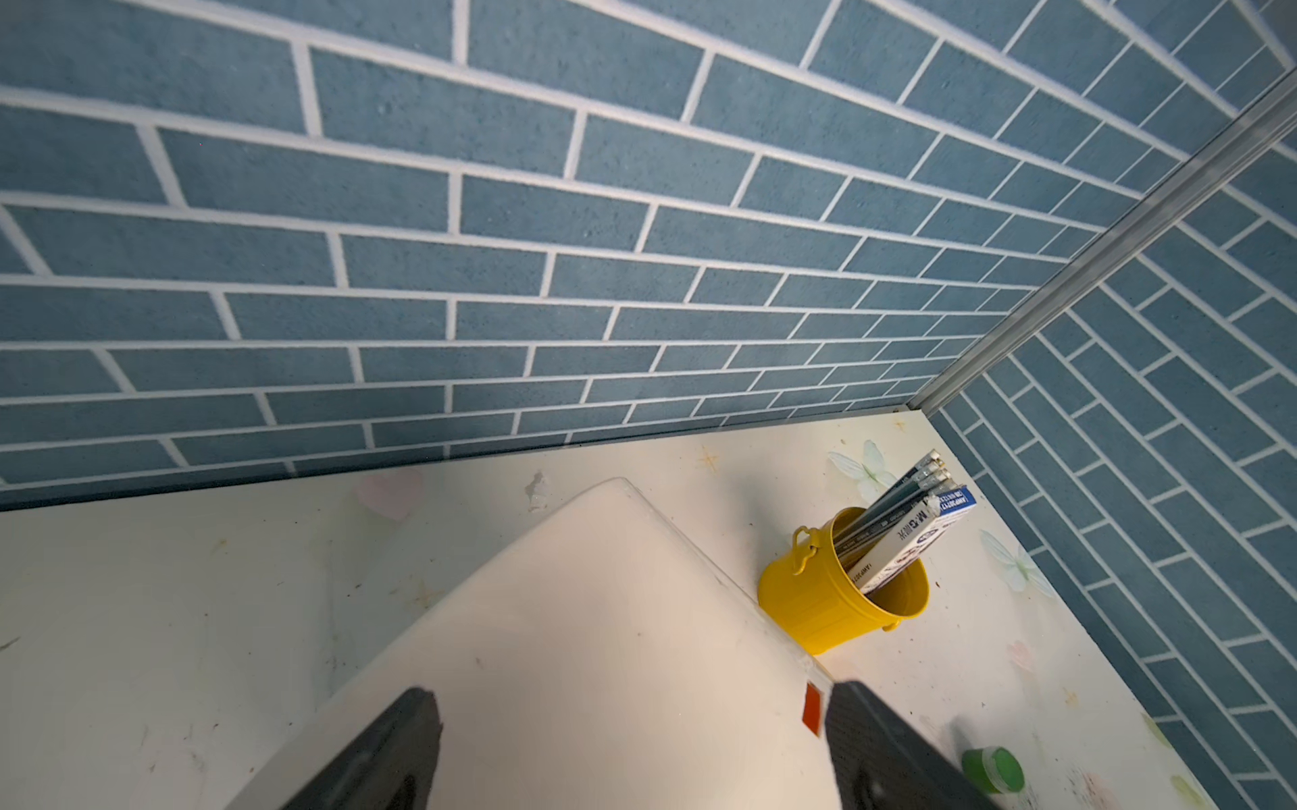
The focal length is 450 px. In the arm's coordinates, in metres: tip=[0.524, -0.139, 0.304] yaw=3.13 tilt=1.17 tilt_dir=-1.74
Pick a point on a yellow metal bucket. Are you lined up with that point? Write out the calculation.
Yellow metal bucket: at (808, 595)
Spot straight below the gripper: (490, 784)
Gap right in the picture ≈ 0.241 m
Gap up in the picture ≈ 0.126 m
Picture right, in the arm's axes = (cos(yaw), sin(yaw)) = (cos(3.13), sin(3.13)) = (-1.000, 0.012)
Picture up, in the arm's axes = (-sin(yaw), cos(yaw)) = (-0.012, -1.000)
Move = gap right × picture right + gap up × picture up = 0.241 × (-1.000, 0.012) + 0.126 × (-0.012, -1.000) = (-0.243, -0.123) m
Goal = tip + move = (0.524, -0.139) + (-0.243, -0.123) = (0.281, -0.262) m
Distance to move = √((-0.243)² + (-0.123)²) = 0.272 m
Lined up (within 0.02 m)? 0.272 ≥ 0.02, so no
